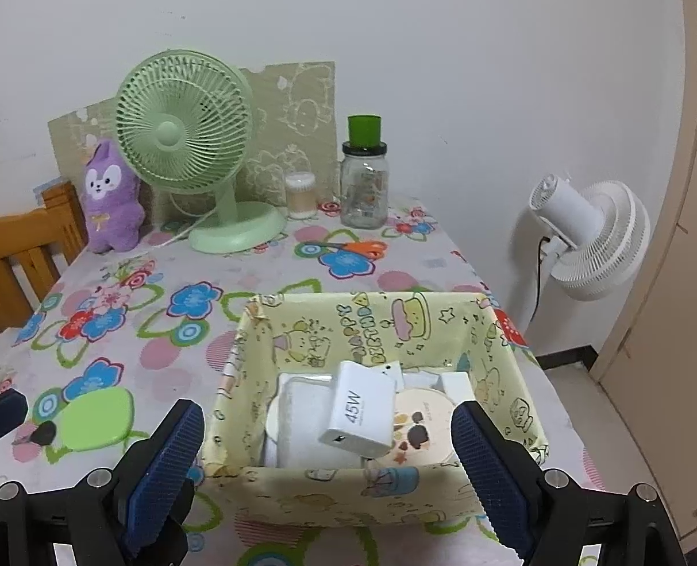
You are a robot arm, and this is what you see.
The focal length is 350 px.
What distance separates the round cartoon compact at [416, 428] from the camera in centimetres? 23.3
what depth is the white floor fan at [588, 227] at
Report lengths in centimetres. 60.5
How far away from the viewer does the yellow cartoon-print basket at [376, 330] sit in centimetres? 29.1
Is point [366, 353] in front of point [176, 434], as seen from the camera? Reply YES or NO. NO.
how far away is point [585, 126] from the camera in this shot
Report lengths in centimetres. 67.6
